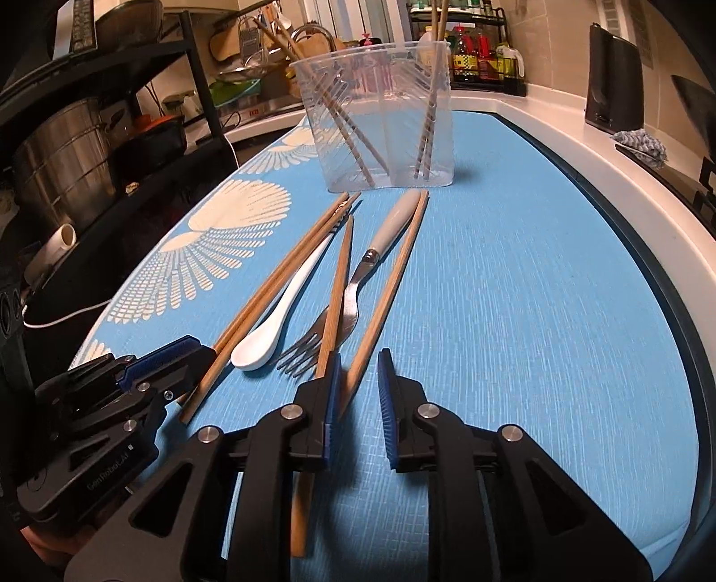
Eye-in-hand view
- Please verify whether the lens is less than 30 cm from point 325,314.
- yes
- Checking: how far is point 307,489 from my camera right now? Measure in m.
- 0.089 m
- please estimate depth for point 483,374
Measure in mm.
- 117 mm
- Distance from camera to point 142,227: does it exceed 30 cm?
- yes
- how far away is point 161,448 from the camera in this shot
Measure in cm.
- 10.6 cm
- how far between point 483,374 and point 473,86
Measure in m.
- 1.108 m
